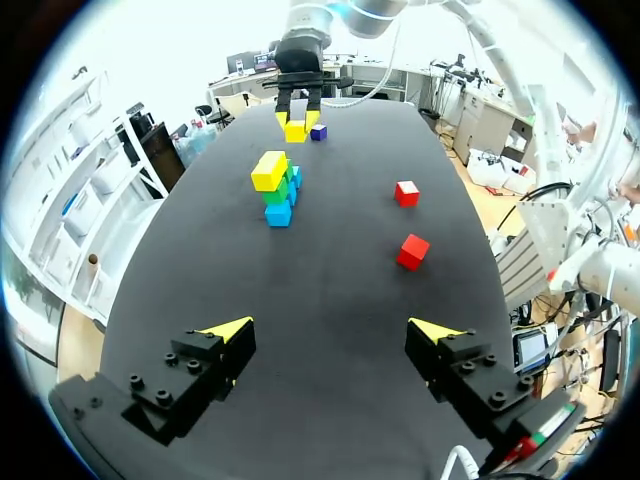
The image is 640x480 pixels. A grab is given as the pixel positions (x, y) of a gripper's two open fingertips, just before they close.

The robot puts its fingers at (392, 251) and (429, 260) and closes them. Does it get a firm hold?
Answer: Yes

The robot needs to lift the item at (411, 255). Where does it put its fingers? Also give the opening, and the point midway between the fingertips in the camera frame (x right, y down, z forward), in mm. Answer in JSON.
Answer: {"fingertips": [[395, 246], [427, 265]], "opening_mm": 53, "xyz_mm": [110, 15, 270]}

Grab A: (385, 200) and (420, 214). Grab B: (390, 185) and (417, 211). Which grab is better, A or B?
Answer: B

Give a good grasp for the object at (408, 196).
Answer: [[388, 191], [422, 202]]

